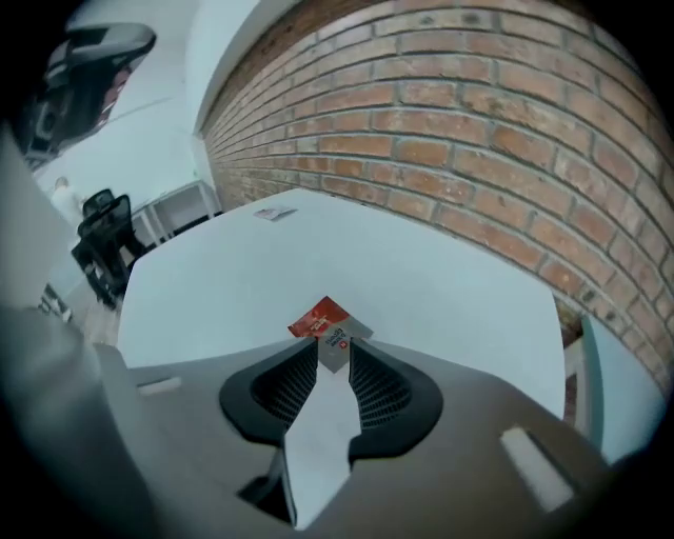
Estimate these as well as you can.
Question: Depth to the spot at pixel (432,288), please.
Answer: Looks like 20.7 cm.

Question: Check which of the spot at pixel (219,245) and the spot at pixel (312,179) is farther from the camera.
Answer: the spot at pixel (312,179)

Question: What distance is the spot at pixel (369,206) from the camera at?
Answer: Its depth is about 42.2 cm.

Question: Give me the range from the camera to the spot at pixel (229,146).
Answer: 92.9 cm.

